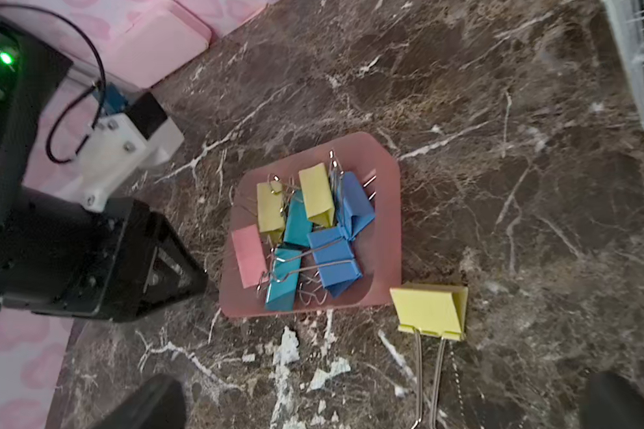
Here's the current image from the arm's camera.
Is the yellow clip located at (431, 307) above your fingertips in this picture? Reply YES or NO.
YES.
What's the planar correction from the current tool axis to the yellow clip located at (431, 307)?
It's 3.6 cm to the right and 13.6 cm down in the gripper's frame.
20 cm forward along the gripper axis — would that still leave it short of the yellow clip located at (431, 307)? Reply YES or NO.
NO
